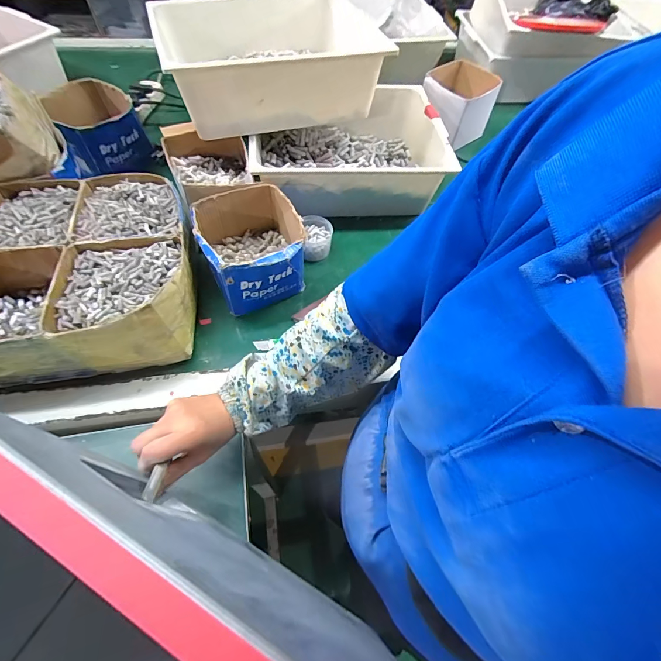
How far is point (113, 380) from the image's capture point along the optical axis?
1.606 ft

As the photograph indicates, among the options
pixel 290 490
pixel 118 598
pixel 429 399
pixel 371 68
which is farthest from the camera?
pixel 290 490

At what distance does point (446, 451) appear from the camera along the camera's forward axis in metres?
0.20

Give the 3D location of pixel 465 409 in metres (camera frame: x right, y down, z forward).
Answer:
(0.075, 0.043, 0.195)

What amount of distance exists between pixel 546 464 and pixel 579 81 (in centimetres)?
19.7

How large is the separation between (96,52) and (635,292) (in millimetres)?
1338

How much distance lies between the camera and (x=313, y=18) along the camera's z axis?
0.71 m

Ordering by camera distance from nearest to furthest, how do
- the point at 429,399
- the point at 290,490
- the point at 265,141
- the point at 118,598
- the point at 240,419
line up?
the point at 118,598 → the point at 429,399 → the point at 240,419 → the point at 265,141 → the point at 290,490

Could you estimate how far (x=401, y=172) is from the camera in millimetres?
589

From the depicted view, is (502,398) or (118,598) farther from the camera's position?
(502,398)

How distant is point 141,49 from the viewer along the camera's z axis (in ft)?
3.24

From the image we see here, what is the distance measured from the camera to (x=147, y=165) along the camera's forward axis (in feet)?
2.35

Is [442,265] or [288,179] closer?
[442,265]

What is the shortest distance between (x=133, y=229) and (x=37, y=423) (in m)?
0.28

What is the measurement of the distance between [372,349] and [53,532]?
28.0cm

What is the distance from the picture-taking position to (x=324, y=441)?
1.14 meters

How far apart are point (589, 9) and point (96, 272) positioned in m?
1.27

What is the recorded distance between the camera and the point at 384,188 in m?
0.62

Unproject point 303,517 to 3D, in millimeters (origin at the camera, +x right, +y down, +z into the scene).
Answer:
(-83, 594, 1146)

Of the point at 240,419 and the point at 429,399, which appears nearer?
the point at 429,399

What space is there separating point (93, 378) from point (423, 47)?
1.03m

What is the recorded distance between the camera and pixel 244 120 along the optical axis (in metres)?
0.58

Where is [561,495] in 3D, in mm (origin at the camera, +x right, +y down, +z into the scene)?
(98, 70, 152)
